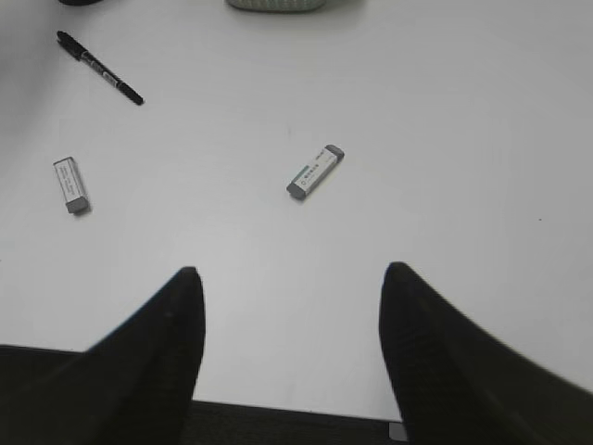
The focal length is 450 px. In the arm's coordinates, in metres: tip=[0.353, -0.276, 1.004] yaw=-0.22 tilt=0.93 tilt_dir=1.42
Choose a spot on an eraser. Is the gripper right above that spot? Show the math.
Eraser: pixel (77, 201)
Where the gripper would land: (320, 394)
Gap right in the picture ≈ -0.196 m
Gap up in the picture ≈ 0.154 m
Picture right, in the arm's axes = (cos(yaw), sin(yaw)) = (cos(-0.22), sin(-0.22)) = (0.976, -0.218)
Picture up, in the arm's axes = (-sin(yaw), cos(yaw)) = (0.218, 0.976)
Move = gap right * picture right + gap up * picture up = -0.196 * (0.976, -0.218) + 0.154 * (0.218, 0.976) = (-0.158, 0.193) m
New position = tip + move = (0.353, -0.276) + (-0.158, 0.193) = (0.195, -0.083) m
Length of the move = sqrt((-0.158)^2 + 0.193^2) = 0.249 m
Lined up (within 0.02 m)? 0.249 >= 0.02, so no
